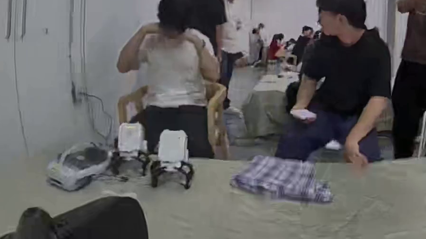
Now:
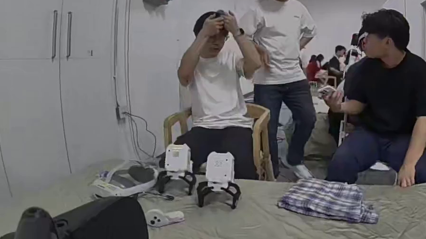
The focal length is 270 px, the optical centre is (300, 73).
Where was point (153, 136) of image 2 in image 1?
[109, 117]
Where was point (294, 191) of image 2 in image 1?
[248, 170]
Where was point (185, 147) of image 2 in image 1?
[138, 126]
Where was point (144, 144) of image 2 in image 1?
[100, 125]
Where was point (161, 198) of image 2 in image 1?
[115, 180]
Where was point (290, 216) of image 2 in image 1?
[243, 196]
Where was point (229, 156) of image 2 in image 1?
[182, 134]
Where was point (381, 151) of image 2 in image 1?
[335, 130]
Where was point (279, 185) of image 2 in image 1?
[233, 164]
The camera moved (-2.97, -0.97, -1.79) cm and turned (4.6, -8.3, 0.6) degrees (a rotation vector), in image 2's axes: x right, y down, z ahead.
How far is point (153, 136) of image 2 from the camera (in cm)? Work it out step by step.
Same point in image 1: (109, 117)
Lens distortion: too large to triangulate
Estimated depth ≈ 211.1 cm
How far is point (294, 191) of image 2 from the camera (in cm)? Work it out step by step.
Same point in image 1: (248, 170)
Lens distortion: too large to triangulate
Estimated depth ≈ 94.6 cm
